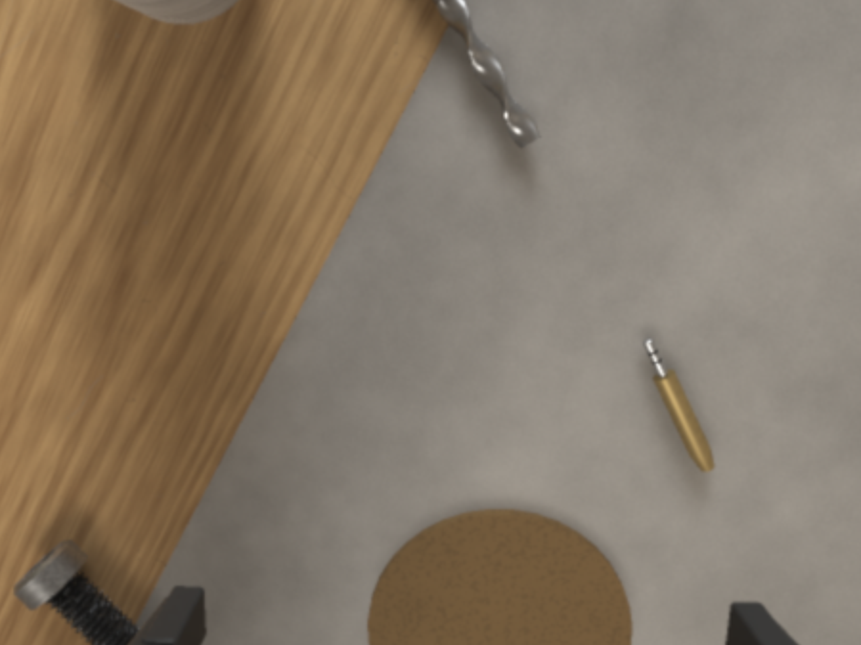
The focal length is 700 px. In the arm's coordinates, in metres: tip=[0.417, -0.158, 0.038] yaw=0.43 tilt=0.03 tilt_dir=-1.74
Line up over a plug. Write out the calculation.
Plug: pixel (680, 410)
Going straight down, the gripper lands at: (449, 406)
Offset right in the image ≈ 0.079 m
Offset up in the image ≈ 0.004 m
Image right, in the arm's axes = (cos(yaw), sin(yaw)) = (cos(0.43), sin(0.43)) = (0.909, 0.417)
Image up, in the arm's axes = (-sin(yaw), cos(yaw)) = (-0.417, 0.909)
Move = offset right × image right + offset up × image up = 0.079 × (0.909, 0.417) + 0.004 × (-0.417, 0.909) = (0.070, 0.037) m
Goal = tip + move = (0.417, -0.158) + (0.070, 0.037) = (0.487, -0.121) m
Length of the move = √(0.070² + 0.037²) = 0.079 m
Lined up already (within 0.02 m)? 0.079 ≥ 0.02, so no
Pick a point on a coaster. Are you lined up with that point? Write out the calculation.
Coaster: pixel (500, 626)
Going straight down, the gripper lands at: (449, 406)
Offset right in the image ≈ 0.022 m
Offset up in the image ≈ -0.086 m
Image right, in the arm's axes = (cos(yaw), sin(yaw)) = (cos(0.43), sin(0.43)) = (0.909, 0.417)
Image up, in the arm's axes = (-sin(yaw), cos(yaw)) = (-0.417, 0.909)
Move = offset right × image right + offset up × image up = 0.022 × (0.909, 0.417) + (-0.086) × (-0.417, 0.909) = (0.056, -0.069) m
Goal = tip + move = (0.417, -0.158) + (0.056, -0.069) = (0.473, -0.227) m
Length of the move = √(0.056² + (-0.069)²) = 0.089 m
Lined up (within 0.02 m)? 0.089 ≥ 0.02, so no
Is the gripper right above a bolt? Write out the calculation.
Bolt: pixel (77, 600)
Going straight down, the gripper lands at: (449, 406)
Offset right in the image ≈ -0.132 m
Offset up in the image ≈ -0.072 m
Image right, in the arm's axes = (cos(yaw), sin(yaw)) = (cos(0.43), sin(0.43)) = (0.909, 0.417)
Image up, in the arm's axes = (-sin(yaw), cos(yaw)) = (-0.417, 0.909)
Move = offset right × image right + offset up × image up = -0.132 × (0.909, 0.417) + (-0.072) × (-0.417, 0.909) = (-0.090, -0.120) m
Goal = tip + move = (0.417, -0.158) + (-0.090, -0.120) = (0.327, -0.278) m
Length of the move = √((-0.090)² + (-0.120)²) = 0.150 m
Lined up (within 0.02 m)? 0.150 ≥ 0.02, so no
